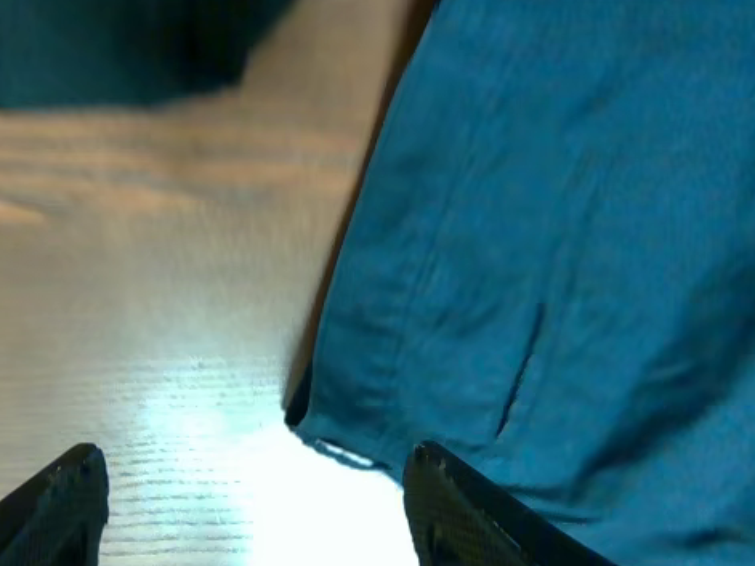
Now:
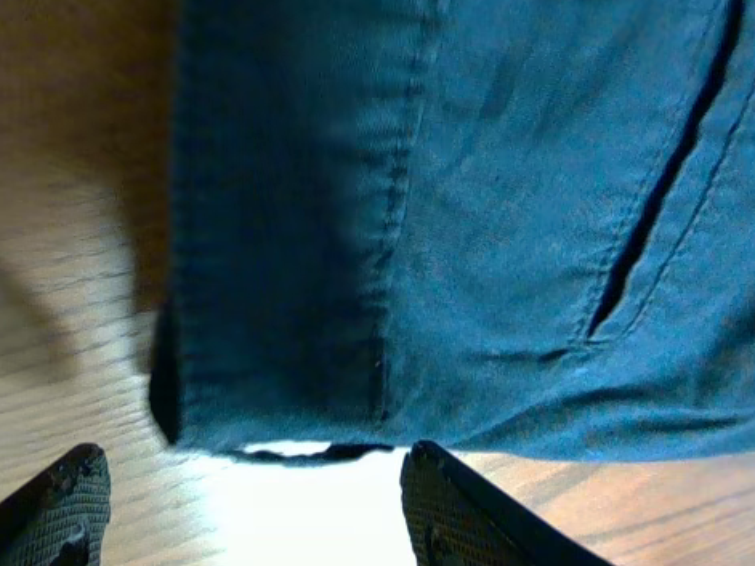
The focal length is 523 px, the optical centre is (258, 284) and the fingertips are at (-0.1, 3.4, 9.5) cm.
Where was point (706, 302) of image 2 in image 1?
[563, 441]
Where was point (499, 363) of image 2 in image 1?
[449, 443]
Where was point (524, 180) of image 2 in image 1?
[455, 354]
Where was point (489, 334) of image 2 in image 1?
[442, 425]
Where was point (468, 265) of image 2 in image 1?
[430, 388]
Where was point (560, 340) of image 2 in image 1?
[479, 439]
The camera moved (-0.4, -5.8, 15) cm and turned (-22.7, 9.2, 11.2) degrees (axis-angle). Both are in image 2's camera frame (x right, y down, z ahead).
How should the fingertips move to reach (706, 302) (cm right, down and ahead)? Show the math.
Match in image 1: (563, 441)
Lens distortion: small
With the camera's turn undone = (563, 441) rotated by (22.7, -9.2, -11.2) degrees = (458, 178)
Shift in x = 458 - 706 = -248 px
Pixels from centre = 458 - 258 = 200 px
Depth = (focal length · move right - pixels from centre · move ahead) / shift = (523 · (-0.4) - 200 · 15) / (-248) = (-209.2 - 3000) / (-248) = -3209.2 / (-248) = 12.9 cm
Right of the camera ≈ 11.2 cm
Down from the camera ≈ 0.4 cm
From the fingertips = (right, down, depth) - fingertips = (11.2, 0.4, 12.9) - (-0.1, 3.4, 9.5) = (11.3, -3.0, 3.4) cm
Between the fingers? no
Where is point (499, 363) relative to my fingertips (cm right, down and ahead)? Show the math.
Match in image 1: (449, 443)
Lens distortion: small
With the camera's turn undone = (449, 443) rotated by (22.7, -9.2, -11.2) degrees = (360, 200)
Shift in y = 200 - 363 = -163 px
Pixels from centre = 200 - 284 = -84 px
Depth = (focal length · move down - pixels from centre · move ahead) / shift = (523 · (-5.8) - (-84) · 15) / (-163) = (-3033.4 - (-1260)) / (-163) = -1773.4 / (-163) = 10.9 cm
Right of the camera = (x - centre x) · depth / focal length = (499 - 258) · 10.9 / 523 = 5.0 cm
Down from the camera = (y - centre y) · depth / focal length = (363 - 284) · 10.9 / 523 = 1.6 cm
From the fingertips = (right, down, depth) - fingertips = (5.0, 1.6, 10.9) - (-0.1, 3.4, 9.5) = (5.1, -1.8, 1.4) cm
Between the fingers? no
